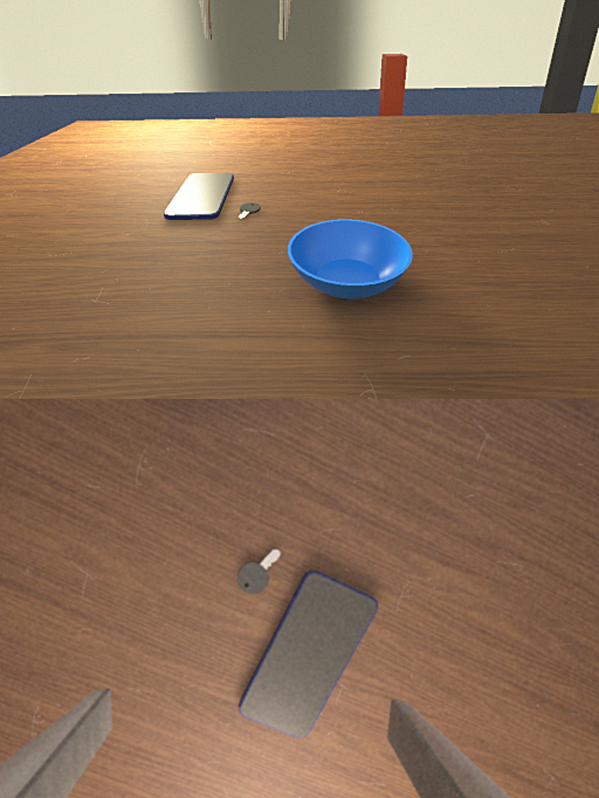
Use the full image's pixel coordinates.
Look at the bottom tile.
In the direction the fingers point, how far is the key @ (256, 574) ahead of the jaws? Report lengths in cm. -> 21.0 centimetres.
